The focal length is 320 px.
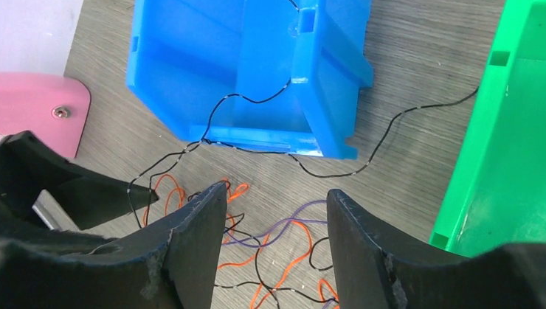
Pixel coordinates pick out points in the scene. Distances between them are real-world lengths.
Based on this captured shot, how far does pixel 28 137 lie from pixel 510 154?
0.36 m

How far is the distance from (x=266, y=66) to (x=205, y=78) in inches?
2.31

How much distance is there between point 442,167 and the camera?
0.724ft

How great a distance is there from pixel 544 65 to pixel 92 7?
55.4cm

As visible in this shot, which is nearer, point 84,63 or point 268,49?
point 268,49

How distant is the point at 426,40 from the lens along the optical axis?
23.1 cm

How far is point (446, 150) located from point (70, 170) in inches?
11.76

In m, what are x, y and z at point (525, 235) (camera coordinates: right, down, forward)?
(0.157, 0.050, 0.191)

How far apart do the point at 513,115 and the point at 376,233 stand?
0.562 ft

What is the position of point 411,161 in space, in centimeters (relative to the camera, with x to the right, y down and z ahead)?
(10.2, 0.5, 23.2)

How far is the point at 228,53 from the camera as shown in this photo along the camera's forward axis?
307mm

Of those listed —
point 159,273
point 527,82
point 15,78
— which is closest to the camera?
point 159,273

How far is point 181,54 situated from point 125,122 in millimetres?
205

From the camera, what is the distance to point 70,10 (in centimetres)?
55.1

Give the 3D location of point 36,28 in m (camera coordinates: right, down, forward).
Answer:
(-0.387, -0.206, 0.530)

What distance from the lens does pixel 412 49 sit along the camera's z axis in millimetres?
236

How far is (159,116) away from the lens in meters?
0.26

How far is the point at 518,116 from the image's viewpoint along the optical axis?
19.6cm

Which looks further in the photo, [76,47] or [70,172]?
[76,47]

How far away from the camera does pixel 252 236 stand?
304mm

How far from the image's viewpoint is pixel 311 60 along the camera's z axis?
0.16 metres

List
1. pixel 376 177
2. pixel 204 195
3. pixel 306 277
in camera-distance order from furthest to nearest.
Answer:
pixel 306 277, pixel 376 177, pixel 204 195
